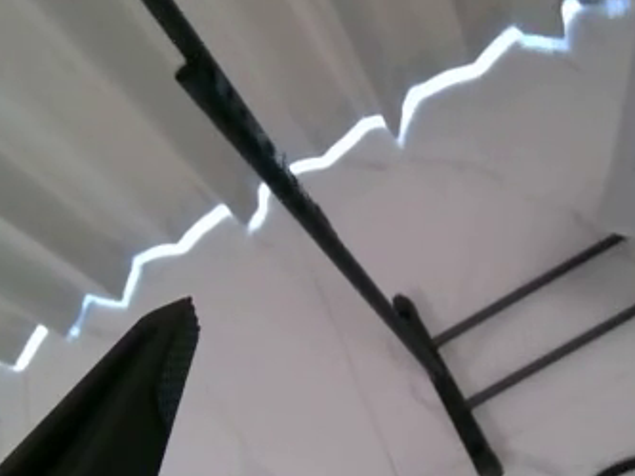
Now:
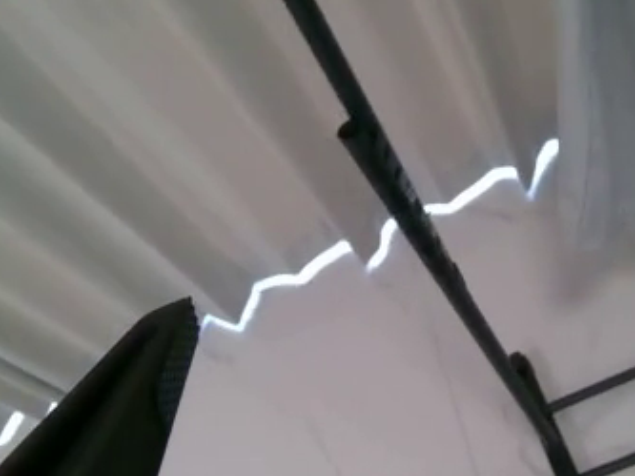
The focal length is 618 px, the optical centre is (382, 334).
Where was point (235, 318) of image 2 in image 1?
[117, 295]
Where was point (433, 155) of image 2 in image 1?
[302, 110]
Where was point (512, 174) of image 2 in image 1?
[380, 123]
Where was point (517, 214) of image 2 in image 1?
[390, 162]
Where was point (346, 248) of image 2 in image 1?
[224, 212]
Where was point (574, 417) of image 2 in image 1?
[457, 349]
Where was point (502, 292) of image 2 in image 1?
[381, 239]
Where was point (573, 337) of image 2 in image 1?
[450, 275]
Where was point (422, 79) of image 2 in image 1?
[279, 31]
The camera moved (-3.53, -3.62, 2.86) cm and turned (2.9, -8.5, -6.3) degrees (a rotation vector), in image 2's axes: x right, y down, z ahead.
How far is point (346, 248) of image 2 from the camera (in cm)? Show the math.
Same point in image 1: (224, 212)
Lens distortion: small
Without the rotation = (224, 212) rotated by (-2.9, 8.5, 6.3) degrees = (332, 236)
Disparity in x = 332 - 346 = -14 px
Pixels from centre = 332 - 382 = -50 px
Depth = (focal length · move right - pixels from centre · move ahead) / disparity = (618 · (-3.53) - (-50) · 2.86) / (-14) = (-2181.54 - (-143)) / (-14) = -2038.54 / (-14) = 145.6 cm
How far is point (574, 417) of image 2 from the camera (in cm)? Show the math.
Same point in image 1: (457, 349)
Lens distortion: small
Without the rotation = (457, 349) rotated by (-2.9, 8.5, 6.3) degrees = (549, 395)
Disparity in x = 549 - 574 = -25 px
Pixels from centre = 549 - 382 = 167 px
Depth = (focal length · move right - pixels from centre · move ahead) / disparity = (618 · (-3.53) - 167 · 2.86) / (-25) = (-2181.54 - 477.62) / (-25) = -2659.16 / (-25) = 106.4 cm
